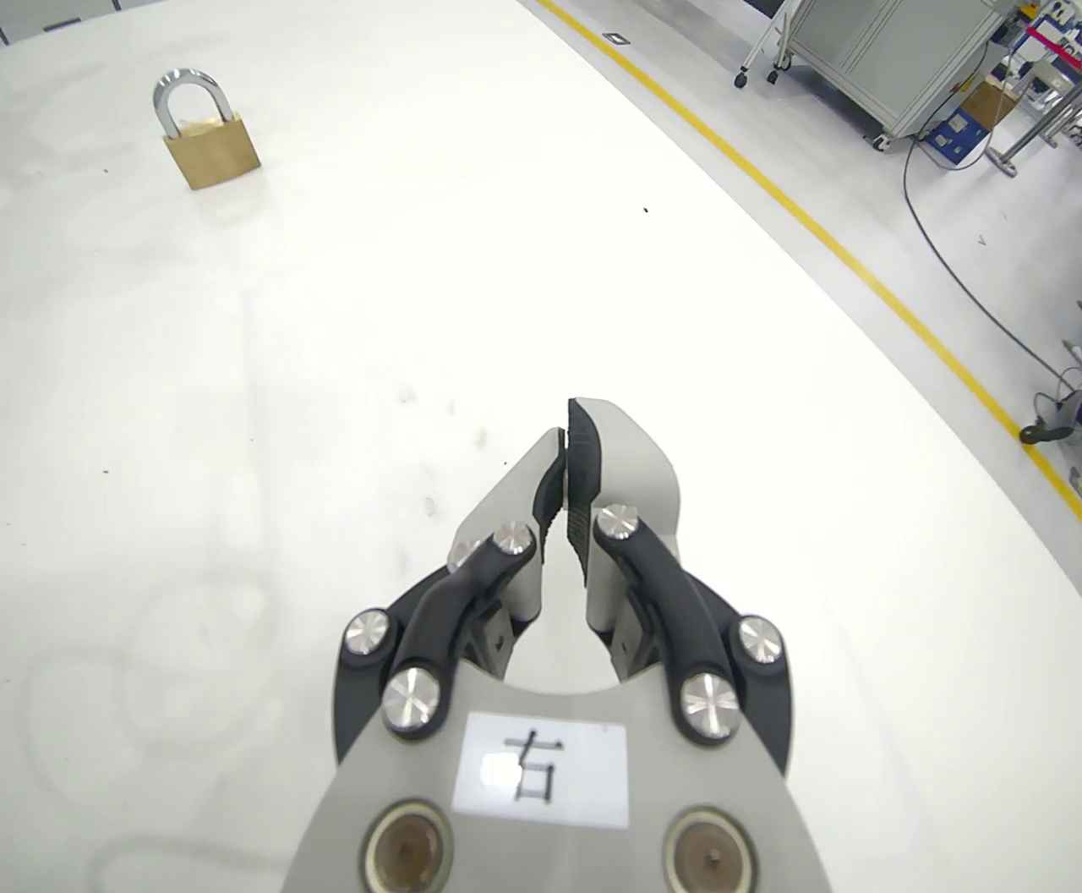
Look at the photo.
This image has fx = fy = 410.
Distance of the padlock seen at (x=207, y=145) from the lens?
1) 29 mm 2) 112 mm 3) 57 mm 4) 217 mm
4) 217 mm
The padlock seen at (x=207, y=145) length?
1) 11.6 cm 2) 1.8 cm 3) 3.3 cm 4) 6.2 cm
4) 6.2 cm
